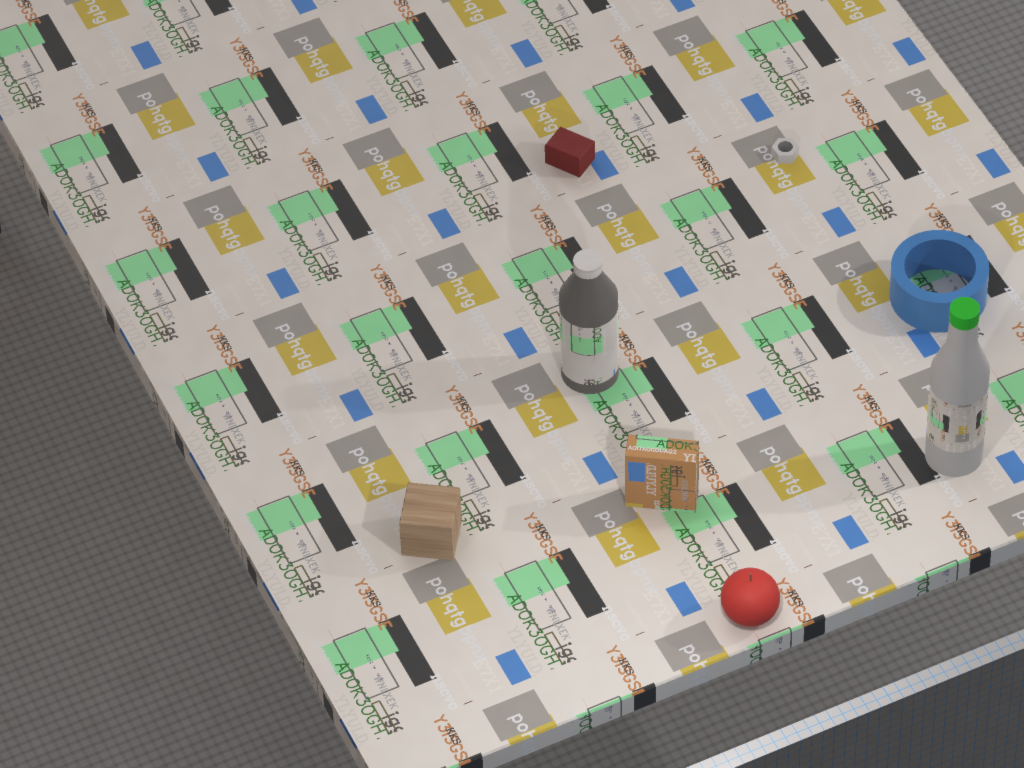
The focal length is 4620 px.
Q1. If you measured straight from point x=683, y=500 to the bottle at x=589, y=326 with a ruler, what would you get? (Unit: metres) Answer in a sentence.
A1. The vector from point x=683, y=500 to the bottle at x=589, y=326 has a length of 0.21 m.

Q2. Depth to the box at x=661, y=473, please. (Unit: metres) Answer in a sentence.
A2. From where the picture was taken, the box at x=661, y=473 is about 4.70 m away.

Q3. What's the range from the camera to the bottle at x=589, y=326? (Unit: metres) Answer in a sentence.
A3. The z-distance from the camera to the bottle at x=589, y=326 is 4.77 m.

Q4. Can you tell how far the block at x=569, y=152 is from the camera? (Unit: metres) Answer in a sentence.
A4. The block at x=569, y=152 sits 5.03 m from the camera.

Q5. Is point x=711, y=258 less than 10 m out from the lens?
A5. Yes.

